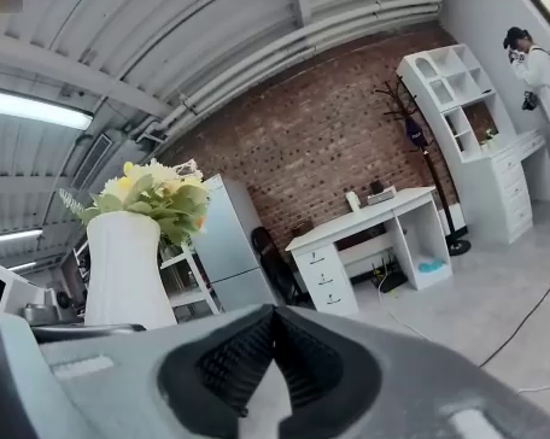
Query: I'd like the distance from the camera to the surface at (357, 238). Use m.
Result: 1.799 m.
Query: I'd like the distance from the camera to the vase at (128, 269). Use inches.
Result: 5.5 in.
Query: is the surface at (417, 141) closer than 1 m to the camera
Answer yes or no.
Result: No.
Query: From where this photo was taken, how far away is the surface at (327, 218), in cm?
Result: 193.8 cm.
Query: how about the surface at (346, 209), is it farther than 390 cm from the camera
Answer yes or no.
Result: No.
